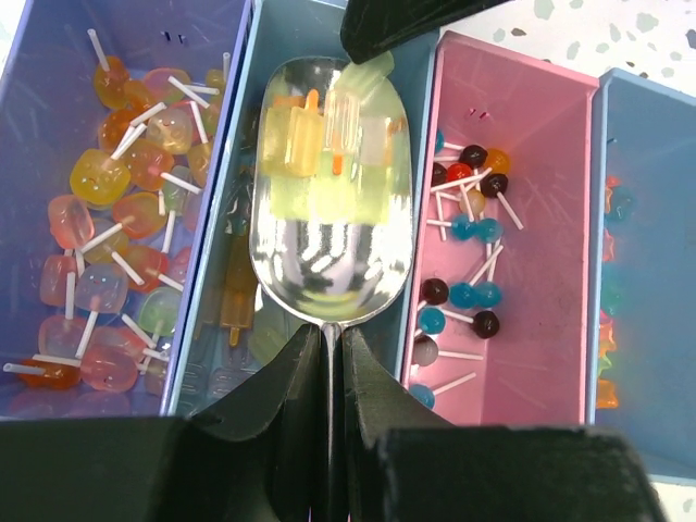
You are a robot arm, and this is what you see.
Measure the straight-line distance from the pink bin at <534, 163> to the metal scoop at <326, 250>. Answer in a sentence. The Euclidean distance from the pink bin at <534, 163> to the metal scoop at <326, 250> measures 0.138 metres.
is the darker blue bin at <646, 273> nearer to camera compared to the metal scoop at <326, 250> no
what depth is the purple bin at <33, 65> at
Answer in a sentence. The camera sees the purple bin at <33, 65> at a depth of 0.155 metres.
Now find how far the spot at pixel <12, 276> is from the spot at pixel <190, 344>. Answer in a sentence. The distance from the spot at pixel <190, 344> to the spot at pixel <12, 276> is 0.082 metres.
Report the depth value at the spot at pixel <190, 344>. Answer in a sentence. Looking through the camera, the spot at pixel <190, 344> is about 0.148 metres away.
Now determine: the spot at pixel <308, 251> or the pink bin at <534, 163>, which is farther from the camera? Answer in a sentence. Looking at the spot at pixel <308, 251> and the pink bin at <534, 163>, the one further back is the pink bin at <534, 163>.
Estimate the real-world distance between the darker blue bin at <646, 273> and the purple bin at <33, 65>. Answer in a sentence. The purple bin at <33, 65> lies at a distance from the darker blue bin at <646, 273> of about 0.305 metres.
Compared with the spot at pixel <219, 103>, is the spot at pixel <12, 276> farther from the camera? no
